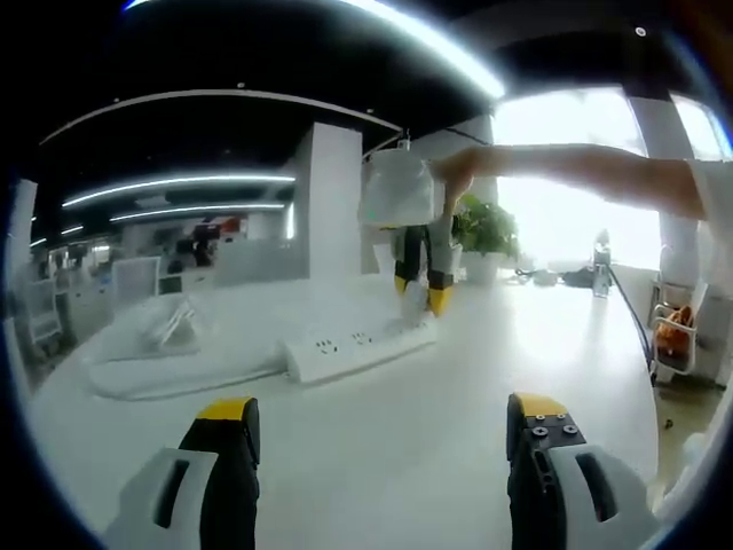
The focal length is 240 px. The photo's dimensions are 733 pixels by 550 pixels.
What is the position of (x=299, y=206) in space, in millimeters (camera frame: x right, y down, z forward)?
(-1032, -1046, 3045)

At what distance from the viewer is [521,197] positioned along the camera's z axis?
191.8 centimetres

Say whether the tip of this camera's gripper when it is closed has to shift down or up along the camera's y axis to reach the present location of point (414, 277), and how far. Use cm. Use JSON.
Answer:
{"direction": "up", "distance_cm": 5.9}

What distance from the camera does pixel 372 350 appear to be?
25.7cm

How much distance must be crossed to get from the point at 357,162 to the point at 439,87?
4.966ft

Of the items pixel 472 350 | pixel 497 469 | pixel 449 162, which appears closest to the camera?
pixel 497 469

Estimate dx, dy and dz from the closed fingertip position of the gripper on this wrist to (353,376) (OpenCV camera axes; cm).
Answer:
(-2.1, 4.4, 11.1)

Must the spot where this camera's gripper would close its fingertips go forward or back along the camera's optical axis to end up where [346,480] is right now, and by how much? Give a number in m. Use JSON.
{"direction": "back", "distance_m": 0.019}

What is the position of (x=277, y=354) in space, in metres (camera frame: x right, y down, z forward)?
(-0.123, 0.088, 0.278)

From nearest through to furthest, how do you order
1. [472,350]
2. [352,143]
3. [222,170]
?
[472,350], [352,143], [222,170]

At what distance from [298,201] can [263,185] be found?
4.193 feet

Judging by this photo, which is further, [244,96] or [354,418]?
[244,96]

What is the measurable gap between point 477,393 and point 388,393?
81 millimetres

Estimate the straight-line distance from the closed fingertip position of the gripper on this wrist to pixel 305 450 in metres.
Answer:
0.074

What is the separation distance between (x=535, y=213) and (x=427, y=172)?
7.278 ft

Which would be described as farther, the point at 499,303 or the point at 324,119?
the point at 324,119

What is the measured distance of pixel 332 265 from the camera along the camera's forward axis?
301.1cm

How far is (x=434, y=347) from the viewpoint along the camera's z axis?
30.3cm

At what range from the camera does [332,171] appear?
287.1cm

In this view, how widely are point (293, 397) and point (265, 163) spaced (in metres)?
4.481

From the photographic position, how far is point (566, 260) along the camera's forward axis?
1632 millimetres

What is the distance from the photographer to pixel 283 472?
0.105 meters

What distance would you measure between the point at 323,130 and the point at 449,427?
11.282ft

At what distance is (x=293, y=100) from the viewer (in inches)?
81.53

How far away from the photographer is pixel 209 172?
3183 mm

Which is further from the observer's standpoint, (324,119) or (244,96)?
(324,119)

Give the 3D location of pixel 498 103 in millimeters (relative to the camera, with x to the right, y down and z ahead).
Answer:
(1323, -1946, 1816)
